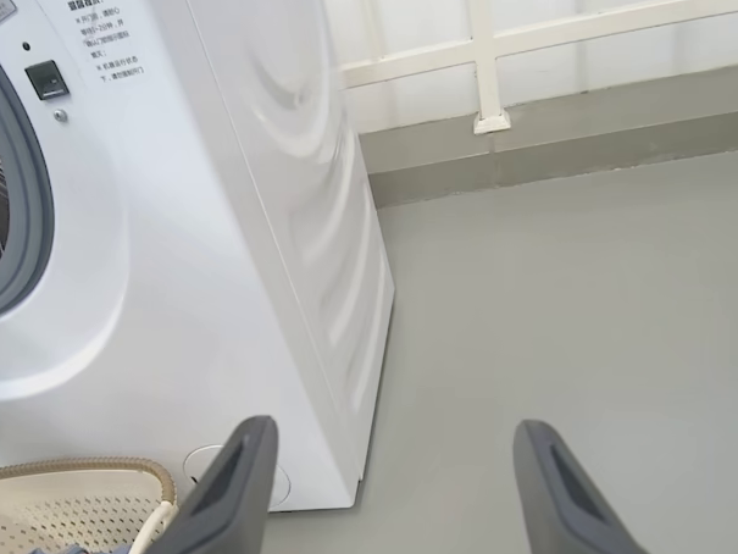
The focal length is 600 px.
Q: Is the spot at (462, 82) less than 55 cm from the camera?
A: no
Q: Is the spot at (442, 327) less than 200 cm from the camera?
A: yes
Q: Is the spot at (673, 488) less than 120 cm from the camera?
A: yes
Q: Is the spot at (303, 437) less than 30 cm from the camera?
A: no
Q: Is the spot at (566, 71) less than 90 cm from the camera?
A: no
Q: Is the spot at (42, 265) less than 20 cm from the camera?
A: no
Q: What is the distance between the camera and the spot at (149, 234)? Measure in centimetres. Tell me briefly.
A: 44 cm.
